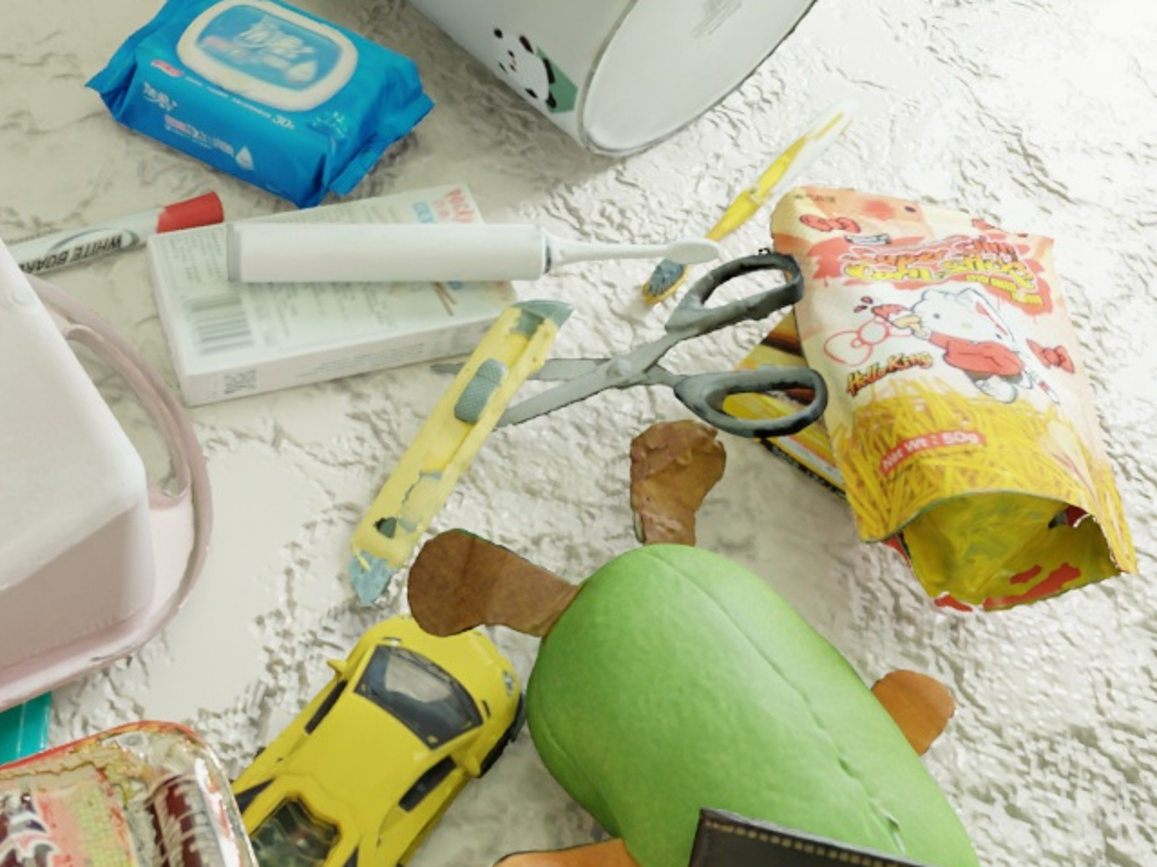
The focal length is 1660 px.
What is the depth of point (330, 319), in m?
0.744
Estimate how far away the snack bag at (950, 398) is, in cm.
69.3
